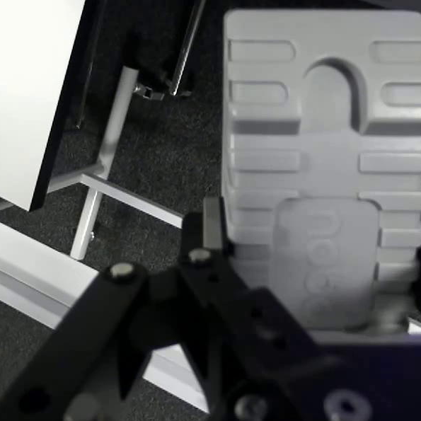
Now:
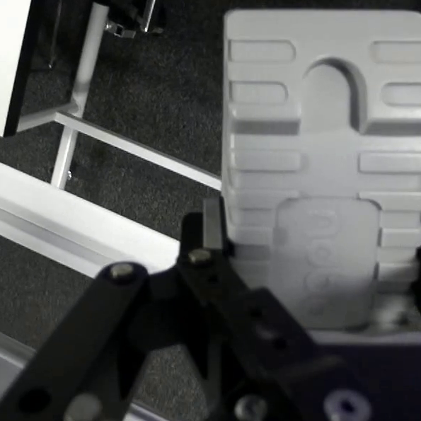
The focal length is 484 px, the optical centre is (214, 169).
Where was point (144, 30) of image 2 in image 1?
[173, 92]
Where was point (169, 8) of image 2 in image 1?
[198, 72]
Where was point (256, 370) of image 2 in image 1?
on the gripper
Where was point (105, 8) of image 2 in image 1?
[134, 72]
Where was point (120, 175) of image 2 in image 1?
[143, 236]
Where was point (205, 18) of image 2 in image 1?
hidden
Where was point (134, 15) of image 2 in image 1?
[163, 78]
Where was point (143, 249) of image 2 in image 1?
hidden
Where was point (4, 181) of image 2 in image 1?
[26, 253]
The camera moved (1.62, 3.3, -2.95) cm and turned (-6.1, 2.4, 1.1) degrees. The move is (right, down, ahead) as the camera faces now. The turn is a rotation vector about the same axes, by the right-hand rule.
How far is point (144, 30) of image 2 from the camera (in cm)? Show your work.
Same point in image 1: (173, 92)
Lens distortion: small
With the camera's turn undone = (173, 92) rotated by (6.1, -2.4, -1.1) degrees = (149, 39)
Disparity in y = 39 - 30 = 9 px, too small to triangulate
Estimated depth ≈ 115.3 cm
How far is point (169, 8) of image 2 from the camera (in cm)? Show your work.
Same point in image 1: (198, 72)
Lens distortion: small
With the camera's turn undone = (198, 72) rotated by (6.1, -2.4, -1.1) degrees = (174, 17)
Disparity in y = 17 - 8 = 9 px, too small to triangulate
Estimated depth ≈ 124.7 cm
